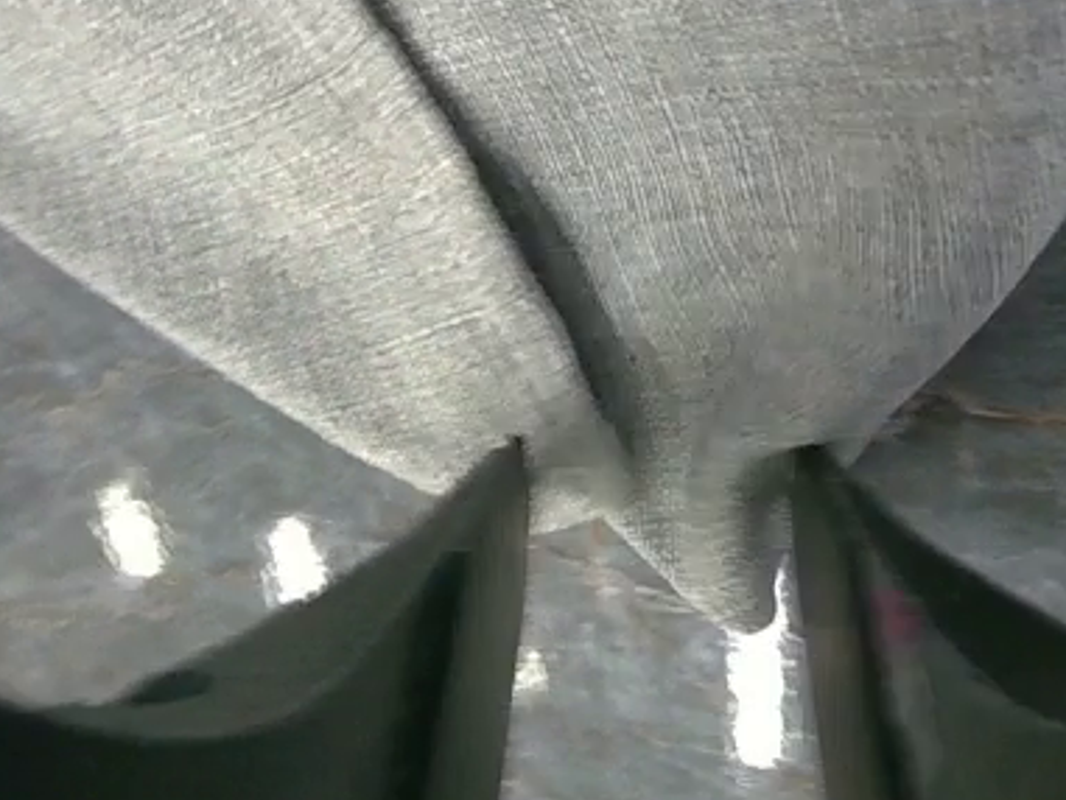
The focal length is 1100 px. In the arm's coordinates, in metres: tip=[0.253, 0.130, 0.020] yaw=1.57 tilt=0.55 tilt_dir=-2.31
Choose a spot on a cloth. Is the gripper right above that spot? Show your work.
Cloth: pixel (597, 54)
Spot straight below the gripper: (660, 477)
Offset right in the picture ≈ -0.008 m
Offset up in the picture ≈ 0.056 m
Picture right, in the arm's axes = (cos(yaw), sin(yaw)) = (cos(1.57), sin(1.57)) = (0.001, 1.000)
Picture up, in the arm's axes = (-sin(yaw), cos(yaw)) = (-1.000, 0.001)
Move = offset right × picture right + offset up × picture up = -0.008 × (0.001, 1.000) + 0.056 × (-1.000, 0.001) = (-0.056, -0.008) m
Target = tip + move = (0.253, 0.130) + (-0.056, -0.008) = (0.197, 0.122) m
Length of the move = √((-0.056)² + (-0.008)²) = 0.057 m
Lined up (within 0.02 m)? 0.057 ≥ 0.02, so no
